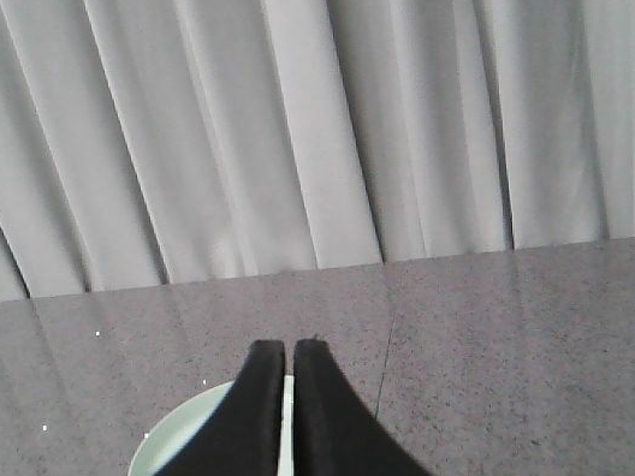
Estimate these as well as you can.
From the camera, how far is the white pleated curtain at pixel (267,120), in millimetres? roughly 806 mm
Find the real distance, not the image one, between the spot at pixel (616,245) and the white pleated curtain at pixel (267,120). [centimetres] roughly 46.3 cm
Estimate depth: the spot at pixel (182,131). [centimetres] roughly 83.9 cm
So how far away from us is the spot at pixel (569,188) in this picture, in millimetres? roughly 758 mm
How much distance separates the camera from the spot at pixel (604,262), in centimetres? roughly 70.1 cm
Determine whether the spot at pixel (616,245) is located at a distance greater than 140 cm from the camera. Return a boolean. false
